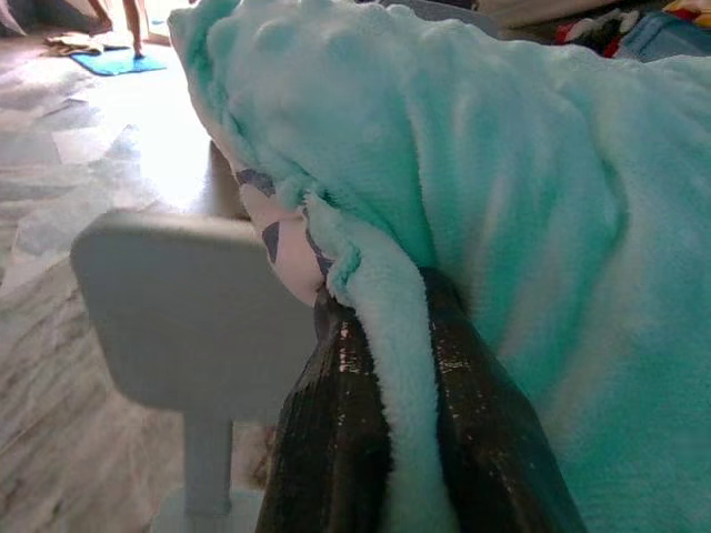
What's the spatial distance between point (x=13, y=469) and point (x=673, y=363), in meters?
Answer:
1.021 meters
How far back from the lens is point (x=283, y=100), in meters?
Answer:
0.104 meters
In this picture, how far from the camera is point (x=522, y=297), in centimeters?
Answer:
9.1 centimeters
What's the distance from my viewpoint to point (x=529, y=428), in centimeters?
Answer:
6.0 centimeters
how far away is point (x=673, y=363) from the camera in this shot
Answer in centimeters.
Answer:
7.9 centimeters
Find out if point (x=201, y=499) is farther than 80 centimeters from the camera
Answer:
nope
